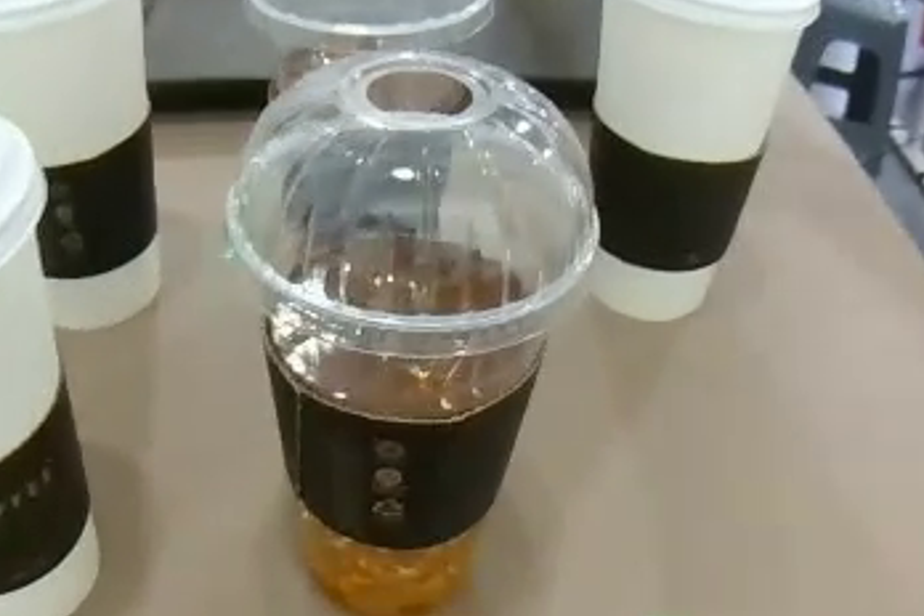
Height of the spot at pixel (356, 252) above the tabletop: 155 millimetres
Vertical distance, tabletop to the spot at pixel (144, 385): 0 millimetres
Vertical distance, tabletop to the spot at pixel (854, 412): 0 millimetres
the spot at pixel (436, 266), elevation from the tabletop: 153 millimetres
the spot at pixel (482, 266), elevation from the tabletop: 153 millimetres
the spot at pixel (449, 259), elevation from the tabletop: 154 millimetres
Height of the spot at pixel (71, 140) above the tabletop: 101 millimetres
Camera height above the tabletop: 279 millimetres
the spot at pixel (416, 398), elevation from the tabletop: 120 millimetres
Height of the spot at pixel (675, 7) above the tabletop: 154 millimetres
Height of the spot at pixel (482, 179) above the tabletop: 166 millimetres
